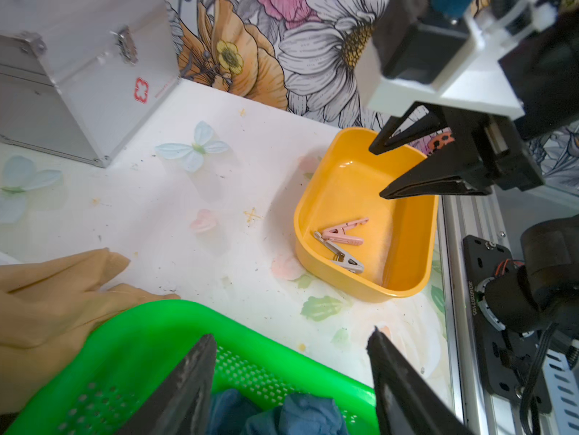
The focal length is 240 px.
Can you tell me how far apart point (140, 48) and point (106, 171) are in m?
0.19

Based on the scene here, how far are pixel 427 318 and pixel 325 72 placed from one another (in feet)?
1.44

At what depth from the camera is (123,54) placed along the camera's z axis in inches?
13.85

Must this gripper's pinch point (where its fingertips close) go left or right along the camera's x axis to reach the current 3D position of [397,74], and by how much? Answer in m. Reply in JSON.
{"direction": "right", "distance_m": 0.049}

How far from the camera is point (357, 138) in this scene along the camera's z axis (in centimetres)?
40.4

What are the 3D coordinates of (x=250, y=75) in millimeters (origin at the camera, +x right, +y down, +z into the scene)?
(-85, -294, 533)

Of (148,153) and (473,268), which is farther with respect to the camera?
(148,153)

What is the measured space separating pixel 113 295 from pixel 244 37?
486 mm

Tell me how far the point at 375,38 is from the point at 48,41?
339 millimetres

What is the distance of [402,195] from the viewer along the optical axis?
8.26 inches

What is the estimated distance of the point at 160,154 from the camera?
1.317 ft

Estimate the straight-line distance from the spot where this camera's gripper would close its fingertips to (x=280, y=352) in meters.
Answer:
0.10

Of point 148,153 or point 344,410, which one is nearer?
point 344,410

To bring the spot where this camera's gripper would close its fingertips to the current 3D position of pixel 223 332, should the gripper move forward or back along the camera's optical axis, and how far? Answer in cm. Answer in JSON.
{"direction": "forward", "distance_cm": 9.0}

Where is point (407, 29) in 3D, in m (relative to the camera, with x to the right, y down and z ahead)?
(0.049, -0.073, 0.097)

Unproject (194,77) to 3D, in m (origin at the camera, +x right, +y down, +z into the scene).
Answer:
(-0.226, -0.314, 0.582)

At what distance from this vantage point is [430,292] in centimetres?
33.2

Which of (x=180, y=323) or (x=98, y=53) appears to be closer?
(x=180, y=323)

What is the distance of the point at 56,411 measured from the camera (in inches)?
6.06

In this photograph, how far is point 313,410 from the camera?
0.580 feet

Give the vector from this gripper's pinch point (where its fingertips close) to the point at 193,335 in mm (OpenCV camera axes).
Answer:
(-78, 39, 99)

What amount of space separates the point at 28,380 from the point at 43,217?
0.27 metres

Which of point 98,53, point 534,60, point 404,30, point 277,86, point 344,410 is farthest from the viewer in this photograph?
point 277,86

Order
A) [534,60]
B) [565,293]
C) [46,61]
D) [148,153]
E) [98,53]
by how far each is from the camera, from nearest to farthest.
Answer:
[534,60] < [565,293] < [46,61] < [98,53] < [148,153]

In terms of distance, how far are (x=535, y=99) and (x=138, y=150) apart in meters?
0.47

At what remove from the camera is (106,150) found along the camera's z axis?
1.197 feet

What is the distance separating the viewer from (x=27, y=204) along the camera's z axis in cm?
32.7
